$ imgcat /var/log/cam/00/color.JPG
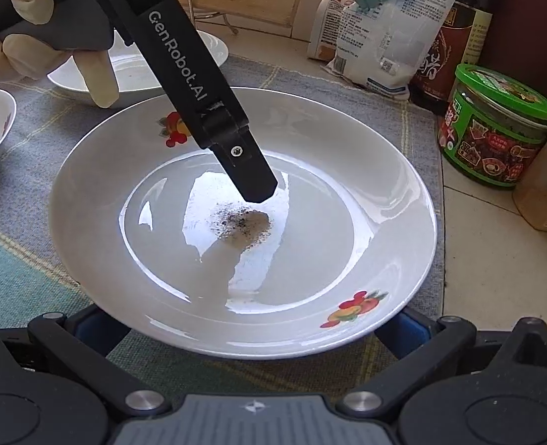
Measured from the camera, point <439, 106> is 14.2 in away.
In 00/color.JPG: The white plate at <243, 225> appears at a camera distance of 6.8 in.
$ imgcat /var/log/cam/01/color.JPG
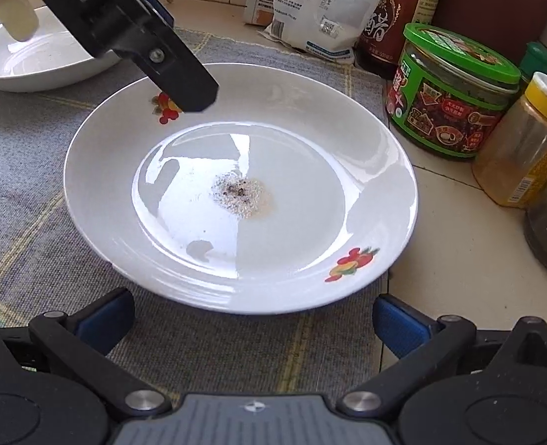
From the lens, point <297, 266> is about 6.6 in away.
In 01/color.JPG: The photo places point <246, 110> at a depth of 9.3 in.
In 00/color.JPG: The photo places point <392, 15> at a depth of 12.8 in.
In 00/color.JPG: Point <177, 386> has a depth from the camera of 5.7 in.
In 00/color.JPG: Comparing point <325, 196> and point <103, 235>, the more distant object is point <325, 196>.
